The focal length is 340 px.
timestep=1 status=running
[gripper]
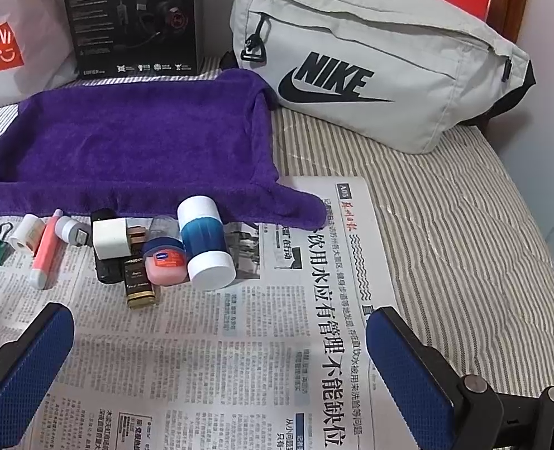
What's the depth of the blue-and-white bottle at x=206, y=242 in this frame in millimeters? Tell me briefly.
260 millimeters, roughly.
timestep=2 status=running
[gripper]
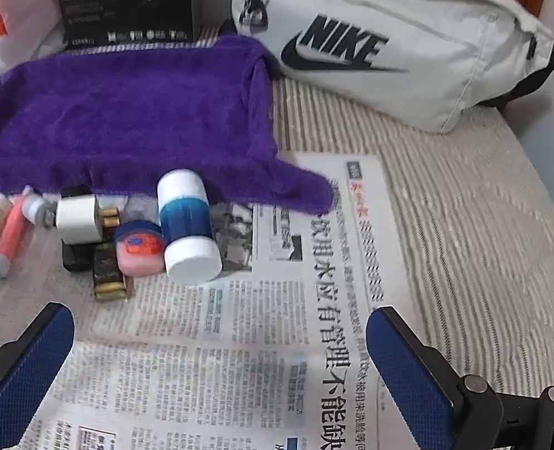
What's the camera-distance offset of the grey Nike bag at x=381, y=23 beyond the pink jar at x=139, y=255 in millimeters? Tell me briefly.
Close to 88 millimeters.
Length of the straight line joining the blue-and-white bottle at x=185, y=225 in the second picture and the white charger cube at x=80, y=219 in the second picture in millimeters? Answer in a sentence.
The distance is about 72 millimeters.
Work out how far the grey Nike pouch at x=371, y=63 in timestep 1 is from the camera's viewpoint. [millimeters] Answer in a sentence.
It's about 359 millimeters away.
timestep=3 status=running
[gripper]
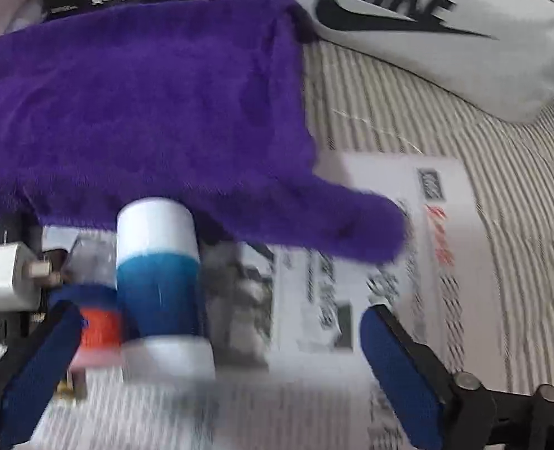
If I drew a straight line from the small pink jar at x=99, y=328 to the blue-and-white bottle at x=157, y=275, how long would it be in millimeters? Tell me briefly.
Close to 36 millimeters.
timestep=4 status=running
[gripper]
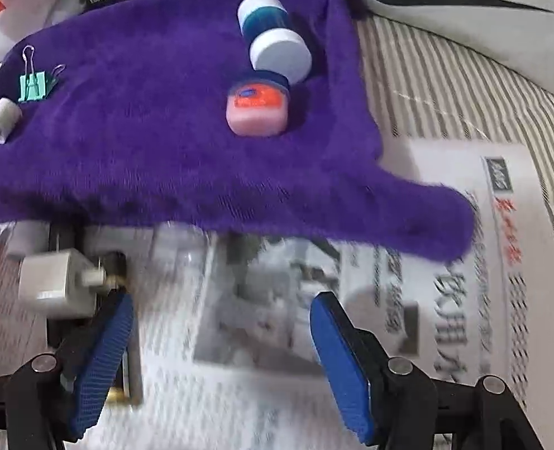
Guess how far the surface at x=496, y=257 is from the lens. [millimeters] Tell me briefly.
Maybe 140 millimeters.
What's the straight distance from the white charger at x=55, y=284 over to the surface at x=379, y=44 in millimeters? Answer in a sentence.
That's roughly 258 millimeters.
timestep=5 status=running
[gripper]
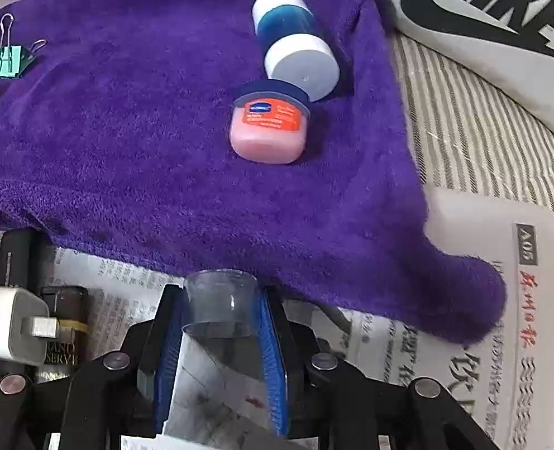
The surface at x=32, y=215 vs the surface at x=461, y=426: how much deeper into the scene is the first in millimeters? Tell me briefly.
54 millimeters behind.
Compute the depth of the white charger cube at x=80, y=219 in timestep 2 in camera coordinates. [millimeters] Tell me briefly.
Approximately 201 millimeters.
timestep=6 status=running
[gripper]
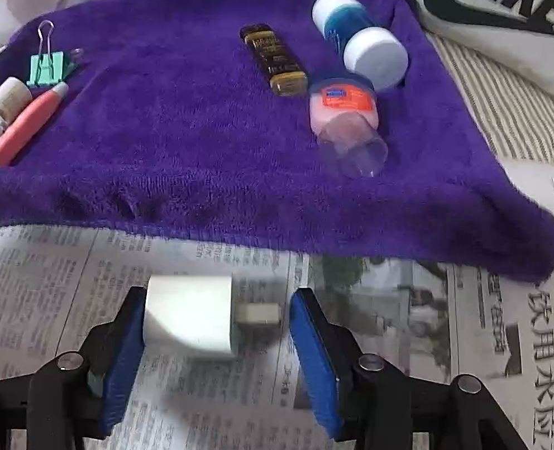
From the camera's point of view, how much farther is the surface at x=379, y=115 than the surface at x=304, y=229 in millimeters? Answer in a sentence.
That's about 48 millimeters.
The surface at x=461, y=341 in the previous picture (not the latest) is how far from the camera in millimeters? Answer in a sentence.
It's 119 millimeters away.
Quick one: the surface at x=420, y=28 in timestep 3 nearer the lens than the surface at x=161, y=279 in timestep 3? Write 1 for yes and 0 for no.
0
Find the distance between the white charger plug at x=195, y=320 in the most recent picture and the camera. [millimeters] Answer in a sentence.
It's 101 millimeters away.
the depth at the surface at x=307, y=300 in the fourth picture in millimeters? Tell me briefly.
147 millimeters.
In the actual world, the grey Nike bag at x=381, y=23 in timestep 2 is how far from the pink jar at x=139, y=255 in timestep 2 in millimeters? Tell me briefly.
Close to 316 millimeters.
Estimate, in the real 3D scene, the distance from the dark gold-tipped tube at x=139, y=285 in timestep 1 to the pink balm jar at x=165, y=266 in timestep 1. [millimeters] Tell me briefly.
approx 27 millimeters
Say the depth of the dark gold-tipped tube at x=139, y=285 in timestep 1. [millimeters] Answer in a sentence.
It's about 253 millimeters away.
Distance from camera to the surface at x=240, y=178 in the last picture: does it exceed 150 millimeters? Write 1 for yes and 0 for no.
0
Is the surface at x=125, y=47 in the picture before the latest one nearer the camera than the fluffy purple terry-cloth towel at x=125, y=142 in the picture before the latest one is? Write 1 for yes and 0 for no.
0
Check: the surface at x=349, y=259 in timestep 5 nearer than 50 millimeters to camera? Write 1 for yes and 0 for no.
0
